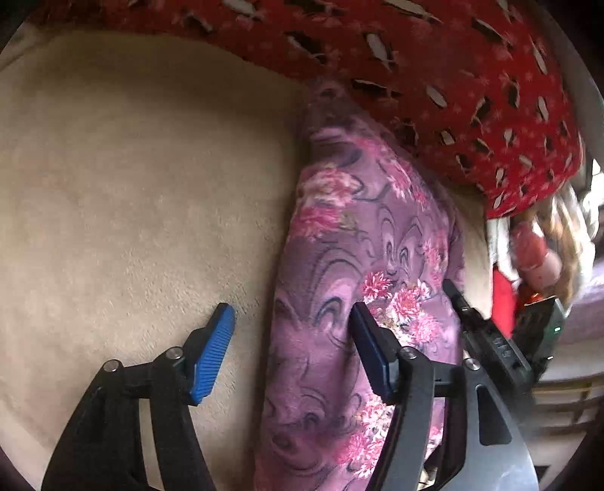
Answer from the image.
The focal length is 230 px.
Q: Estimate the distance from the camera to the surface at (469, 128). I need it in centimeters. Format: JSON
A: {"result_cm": 21.5}
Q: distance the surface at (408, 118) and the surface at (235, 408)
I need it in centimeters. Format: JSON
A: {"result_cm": 33.9}
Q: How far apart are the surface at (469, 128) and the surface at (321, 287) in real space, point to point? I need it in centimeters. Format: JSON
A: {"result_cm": 30.1}
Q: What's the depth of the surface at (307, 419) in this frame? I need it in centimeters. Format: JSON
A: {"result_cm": 9.0}
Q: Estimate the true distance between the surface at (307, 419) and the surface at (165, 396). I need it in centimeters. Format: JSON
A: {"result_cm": 7.0}
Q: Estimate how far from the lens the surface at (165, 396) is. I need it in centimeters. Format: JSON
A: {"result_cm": 5.2}
